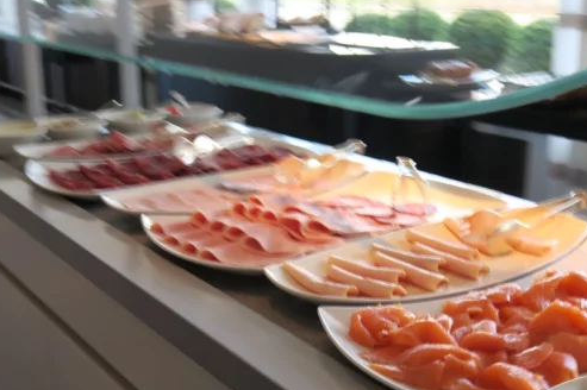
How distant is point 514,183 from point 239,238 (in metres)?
1.86

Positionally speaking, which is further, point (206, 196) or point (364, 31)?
point (206, 196)

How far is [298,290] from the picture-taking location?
2.93 feet

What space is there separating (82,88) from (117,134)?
353cm

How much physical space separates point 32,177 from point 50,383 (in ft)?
1.07

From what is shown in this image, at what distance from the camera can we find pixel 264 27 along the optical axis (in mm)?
1021

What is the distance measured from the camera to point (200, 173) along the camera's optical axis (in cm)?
143

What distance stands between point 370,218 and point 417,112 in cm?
44

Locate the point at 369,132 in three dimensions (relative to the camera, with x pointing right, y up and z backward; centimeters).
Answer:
(26, 21, -305)

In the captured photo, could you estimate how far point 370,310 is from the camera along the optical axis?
0.81 metres

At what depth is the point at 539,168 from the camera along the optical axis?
2.69 metres

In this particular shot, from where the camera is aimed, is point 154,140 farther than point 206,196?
Yes

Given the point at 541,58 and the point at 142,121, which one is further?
the point at 142,121

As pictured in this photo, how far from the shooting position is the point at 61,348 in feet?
3.97

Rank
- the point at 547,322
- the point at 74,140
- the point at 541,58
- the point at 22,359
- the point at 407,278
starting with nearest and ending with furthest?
the point at 541,58 → the point at 547,322 → the point at 407,278 → the point at 22,359 → the point at 74,140

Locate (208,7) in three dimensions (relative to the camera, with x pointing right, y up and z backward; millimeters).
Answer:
(-110, 242, -1150)

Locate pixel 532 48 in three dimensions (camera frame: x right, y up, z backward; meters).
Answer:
(0.17, 0.11, -0.65)

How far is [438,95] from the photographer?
715mm

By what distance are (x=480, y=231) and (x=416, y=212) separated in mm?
149

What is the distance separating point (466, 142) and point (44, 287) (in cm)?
185

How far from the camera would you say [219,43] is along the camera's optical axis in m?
1.06

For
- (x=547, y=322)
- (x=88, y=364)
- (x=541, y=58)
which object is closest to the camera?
(x=541, y=58)

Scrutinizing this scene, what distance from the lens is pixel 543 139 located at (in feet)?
8.81
